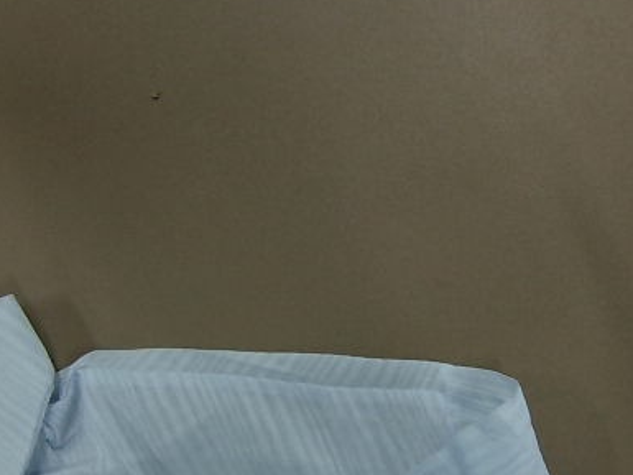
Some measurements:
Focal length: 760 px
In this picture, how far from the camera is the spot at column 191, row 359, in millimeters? Looks like 309 millimeters.
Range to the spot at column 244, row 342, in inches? The depth is 12.1 inches.
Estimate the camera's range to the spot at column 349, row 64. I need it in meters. Close to 0.313 meters.
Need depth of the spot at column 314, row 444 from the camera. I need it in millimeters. Its depth is about 292 millimeters.
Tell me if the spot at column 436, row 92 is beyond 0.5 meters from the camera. no
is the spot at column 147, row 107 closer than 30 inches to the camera yes
